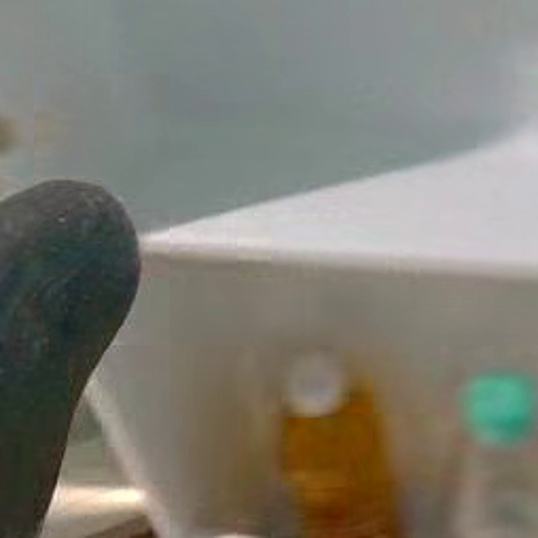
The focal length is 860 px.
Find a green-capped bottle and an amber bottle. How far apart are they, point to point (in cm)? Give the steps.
Green-capped bottle: at (498, 483), depth ≈ 41.0 cm
Amber bottle: at (327, 462), depth ≈ 45.2 cm
Offset in the image plane ≈ 8.1 cm
Depth offset = 45.2 - 41.0 = 4.2 cm
Straight-line distance = √(offset in the image plane² + depth offset²) = √(8.1² + 4.2²) = 9.1 cm
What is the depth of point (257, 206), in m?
0.33
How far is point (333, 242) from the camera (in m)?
0.31
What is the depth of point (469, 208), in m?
0.31
